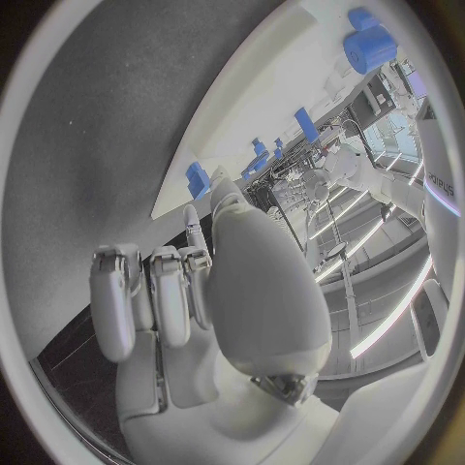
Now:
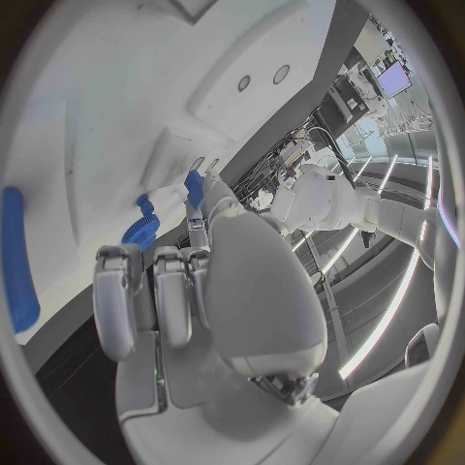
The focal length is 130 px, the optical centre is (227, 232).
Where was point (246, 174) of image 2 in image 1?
[294, 147]
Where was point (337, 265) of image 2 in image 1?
[358, 256]
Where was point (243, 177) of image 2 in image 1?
[292, 149]
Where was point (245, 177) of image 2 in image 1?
[293, 150]
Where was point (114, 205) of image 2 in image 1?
[274, 134]
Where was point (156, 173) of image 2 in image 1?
[292, 128]
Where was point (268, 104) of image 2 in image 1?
[328, 108]
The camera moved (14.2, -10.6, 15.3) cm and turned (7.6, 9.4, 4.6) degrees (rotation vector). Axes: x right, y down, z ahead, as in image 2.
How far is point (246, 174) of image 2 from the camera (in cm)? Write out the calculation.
In image 1: (294, 147)
Lens distortion: too large to triangulate
Estimated depth ≈ 50.8 cm
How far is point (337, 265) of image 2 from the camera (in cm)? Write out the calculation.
In image 1: (358, 256)
Lens distortion: too large to triangulate
Estimated depth ≈ 293.4 cm
